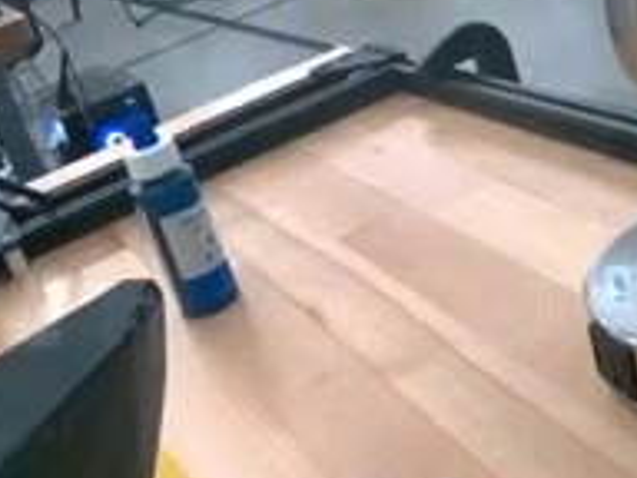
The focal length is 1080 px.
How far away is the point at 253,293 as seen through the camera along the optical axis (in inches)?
23.48

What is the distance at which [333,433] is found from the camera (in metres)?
0.455

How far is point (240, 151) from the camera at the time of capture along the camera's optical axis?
79.1cm

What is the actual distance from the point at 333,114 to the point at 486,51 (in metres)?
0.124

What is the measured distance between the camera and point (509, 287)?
1.690 feet

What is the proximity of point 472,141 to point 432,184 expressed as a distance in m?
0.060

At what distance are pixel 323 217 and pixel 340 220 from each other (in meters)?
0.018

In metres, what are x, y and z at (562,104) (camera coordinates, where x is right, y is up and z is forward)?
(0.152, 0.084, 0.659)

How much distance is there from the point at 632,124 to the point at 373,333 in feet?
0.644

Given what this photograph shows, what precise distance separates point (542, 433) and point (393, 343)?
4.26 inches

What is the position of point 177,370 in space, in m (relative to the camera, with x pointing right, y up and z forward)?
(-0.070, -0.065, 0.547)

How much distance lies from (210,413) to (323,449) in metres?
0.076

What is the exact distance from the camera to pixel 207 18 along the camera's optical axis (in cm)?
393.9

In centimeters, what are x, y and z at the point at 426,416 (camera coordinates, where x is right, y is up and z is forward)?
(4.5, -7.2, 44.3)

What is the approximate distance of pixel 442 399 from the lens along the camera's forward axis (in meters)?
0.449

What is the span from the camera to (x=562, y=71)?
2736 mm

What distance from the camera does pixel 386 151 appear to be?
727 mm

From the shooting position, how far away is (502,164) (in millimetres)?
648
